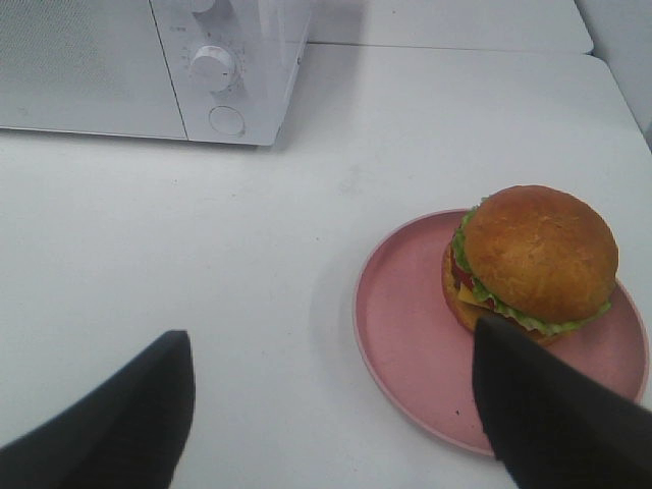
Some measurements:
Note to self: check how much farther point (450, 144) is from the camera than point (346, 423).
202 millimetres
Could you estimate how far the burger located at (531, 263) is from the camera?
353 millimetres
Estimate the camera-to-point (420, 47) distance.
696 millimetres
